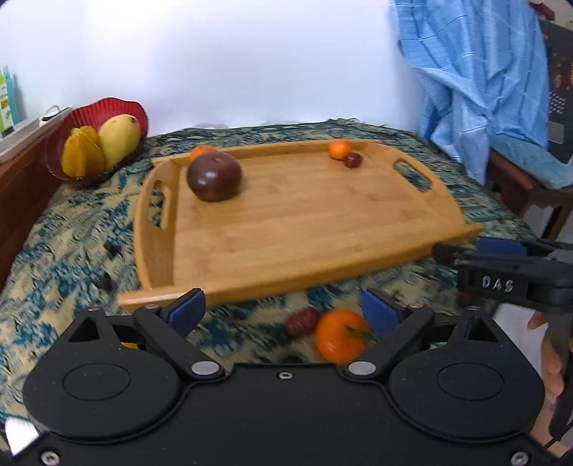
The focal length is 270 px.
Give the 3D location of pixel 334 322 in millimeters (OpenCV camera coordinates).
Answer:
(34, 66, 174)

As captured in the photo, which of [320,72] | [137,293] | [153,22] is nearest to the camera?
[137,293]

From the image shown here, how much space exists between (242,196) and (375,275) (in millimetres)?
174

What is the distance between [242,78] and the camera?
0.582m

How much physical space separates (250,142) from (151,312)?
17.00 inches

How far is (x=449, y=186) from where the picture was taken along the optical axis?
39.2 centimetres

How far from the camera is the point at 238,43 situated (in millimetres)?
526

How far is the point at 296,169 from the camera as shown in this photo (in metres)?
0.370

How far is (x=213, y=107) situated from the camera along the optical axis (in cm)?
60.6

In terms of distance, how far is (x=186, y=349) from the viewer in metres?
0.067

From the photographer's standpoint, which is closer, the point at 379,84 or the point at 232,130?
the point at 232,130

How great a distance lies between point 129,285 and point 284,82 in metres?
0.596

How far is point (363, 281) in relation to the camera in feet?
0.760

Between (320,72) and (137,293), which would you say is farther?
(320,72)

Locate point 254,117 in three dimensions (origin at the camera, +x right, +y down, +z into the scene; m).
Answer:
(-0.078, -0.282, 0.649)

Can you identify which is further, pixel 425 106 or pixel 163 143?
pixel 425 106

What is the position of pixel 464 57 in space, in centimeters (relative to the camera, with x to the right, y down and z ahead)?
(45.2, -42.7, 45.8)

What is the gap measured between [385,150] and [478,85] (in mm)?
519

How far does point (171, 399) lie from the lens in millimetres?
46

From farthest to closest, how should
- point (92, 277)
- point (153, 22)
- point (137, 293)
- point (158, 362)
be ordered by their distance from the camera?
point (153, 22)
point (92, 277)
point (137, 293)
point (158, 362)

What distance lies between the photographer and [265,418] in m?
0.045

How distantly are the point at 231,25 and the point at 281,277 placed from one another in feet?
1.981

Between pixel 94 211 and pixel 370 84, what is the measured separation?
728mm
